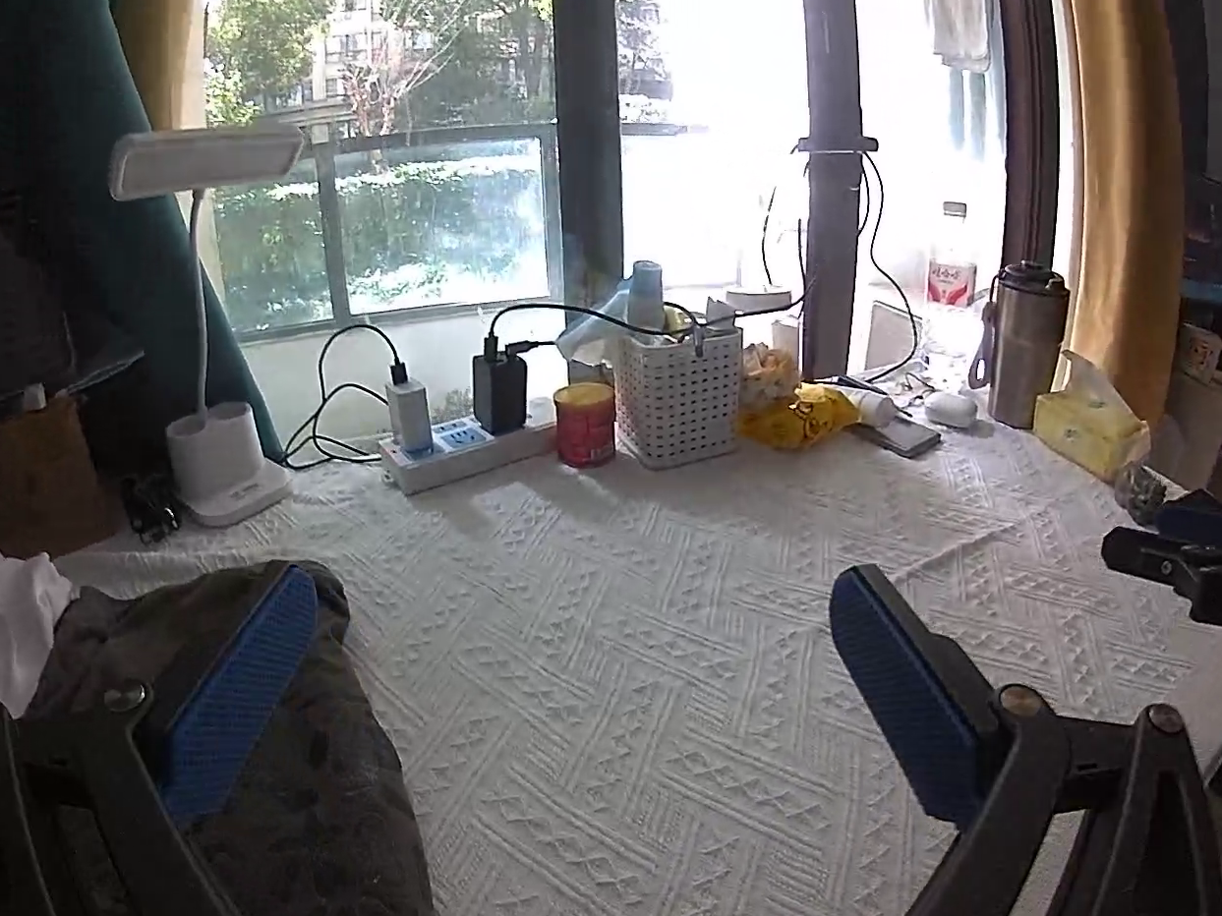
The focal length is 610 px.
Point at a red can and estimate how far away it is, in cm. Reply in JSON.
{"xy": [585, 425], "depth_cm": 53.7}
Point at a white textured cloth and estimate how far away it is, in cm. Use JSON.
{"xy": [657, 679], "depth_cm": 30.9}
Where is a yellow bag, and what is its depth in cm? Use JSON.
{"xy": [795, 414], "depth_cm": 53.6}
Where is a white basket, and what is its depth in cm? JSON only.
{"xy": [678, 383], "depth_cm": 51.3}
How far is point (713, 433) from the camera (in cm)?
54.3
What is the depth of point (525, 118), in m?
0.612
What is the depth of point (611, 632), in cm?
34.8
